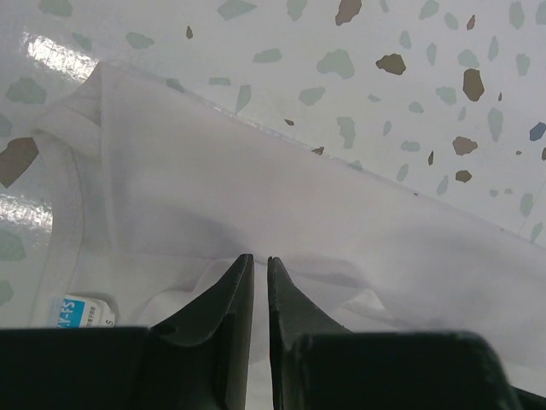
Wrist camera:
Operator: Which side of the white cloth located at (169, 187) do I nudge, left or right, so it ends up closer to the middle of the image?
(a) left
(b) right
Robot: a
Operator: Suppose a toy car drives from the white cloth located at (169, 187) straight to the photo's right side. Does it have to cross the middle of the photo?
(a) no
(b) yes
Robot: b
